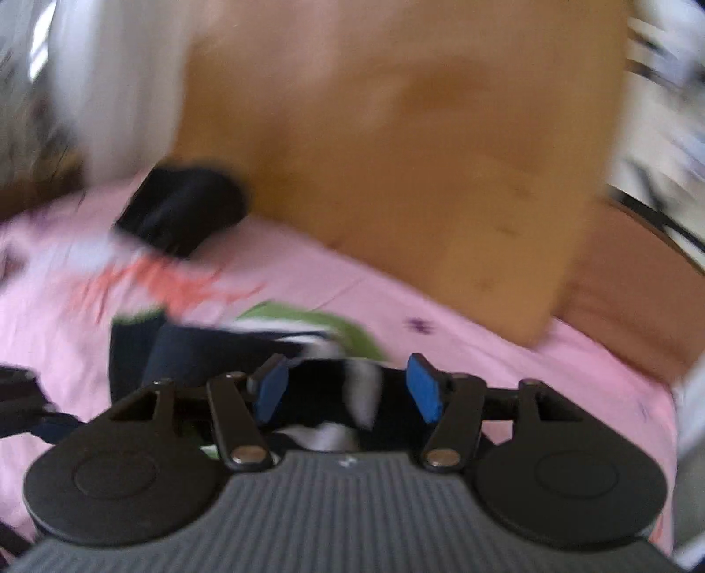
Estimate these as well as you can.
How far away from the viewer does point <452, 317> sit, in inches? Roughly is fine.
16 in.
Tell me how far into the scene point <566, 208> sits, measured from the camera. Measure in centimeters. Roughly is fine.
30 cm.
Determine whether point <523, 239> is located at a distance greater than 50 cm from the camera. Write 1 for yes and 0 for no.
0
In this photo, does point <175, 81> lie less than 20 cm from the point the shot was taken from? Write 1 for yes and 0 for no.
0
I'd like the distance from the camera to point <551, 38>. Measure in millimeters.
227 mm.
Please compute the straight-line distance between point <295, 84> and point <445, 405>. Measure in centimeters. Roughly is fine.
44 cm.
